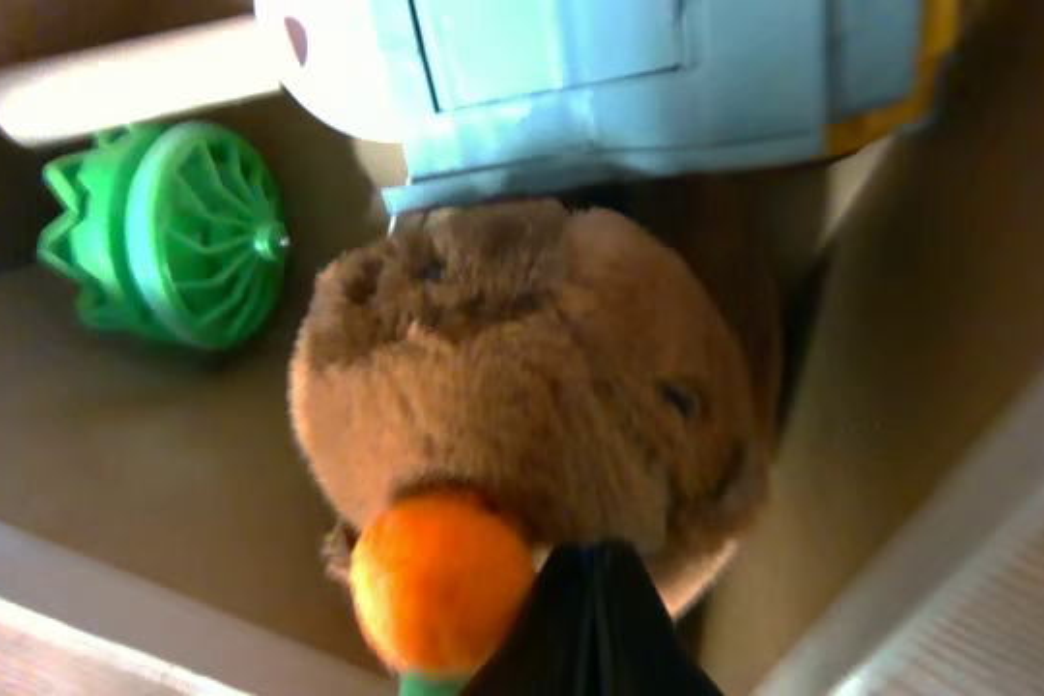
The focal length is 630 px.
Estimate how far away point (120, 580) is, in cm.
10.4
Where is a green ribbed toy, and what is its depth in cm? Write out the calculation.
Pixel: (169, 232)
Opposite edges: (155, 340), (172, 125)
Size in the image = √((172 - 155)² + (340 - 125)²) = 216 px
Actual size ≈ 4.5 cm
Distance = focal length × actual size / size in the image = 630 × 4.5 / 216 = 13.1 cm
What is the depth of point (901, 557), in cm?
8.4
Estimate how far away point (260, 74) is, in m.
0.127
